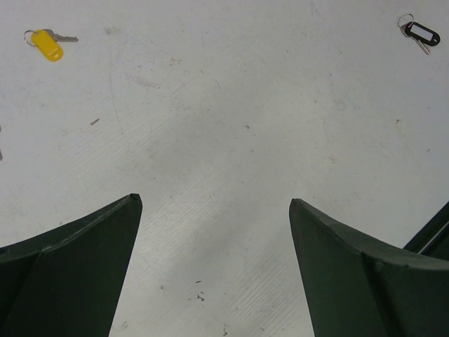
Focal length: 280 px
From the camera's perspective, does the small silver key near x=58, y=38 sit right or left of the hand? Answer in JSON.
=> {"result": "left"}
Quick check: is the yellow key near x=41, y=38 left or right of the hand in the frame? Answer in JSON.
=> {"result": "left"}
